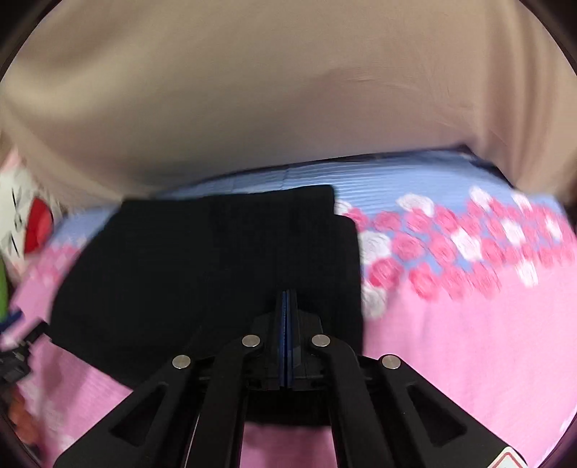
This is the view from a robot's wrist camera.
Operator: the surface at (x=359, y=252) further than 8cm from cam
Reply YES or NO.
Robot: YES
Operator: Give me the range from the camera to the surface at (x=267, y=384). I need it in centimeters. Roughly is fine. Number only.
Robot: 6
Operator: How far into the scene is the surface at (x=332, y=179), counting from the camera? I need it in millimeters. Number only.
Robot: 221
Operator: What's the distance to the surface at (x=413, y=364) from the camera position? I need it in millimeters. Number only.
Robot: 98
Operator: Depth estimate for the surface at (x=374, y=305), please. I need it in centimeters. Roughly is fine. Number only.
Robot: 13
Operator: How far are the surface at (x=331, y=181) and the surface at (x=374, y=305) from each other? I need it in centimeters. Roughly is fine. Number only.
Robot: 14
